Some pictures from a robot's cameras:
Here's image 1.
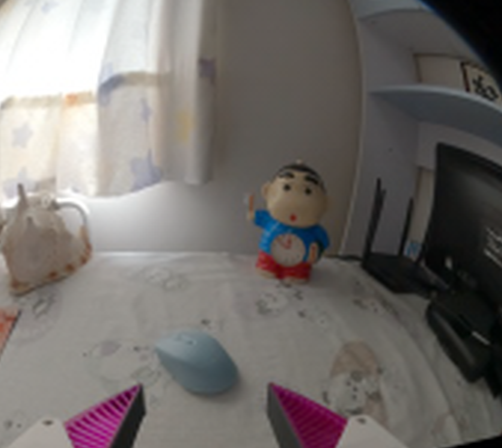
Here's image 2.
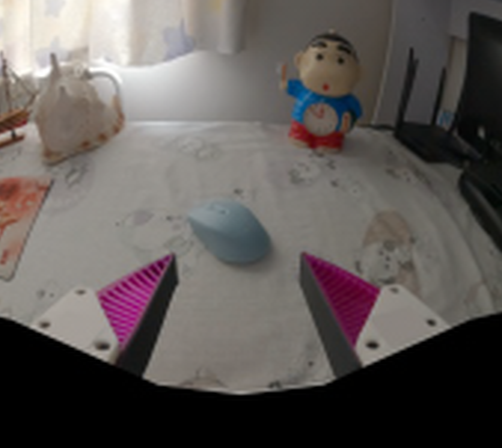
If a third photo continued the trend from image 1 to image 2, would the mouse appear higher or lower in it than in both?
higher
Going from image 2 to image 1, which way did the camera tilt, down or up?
up
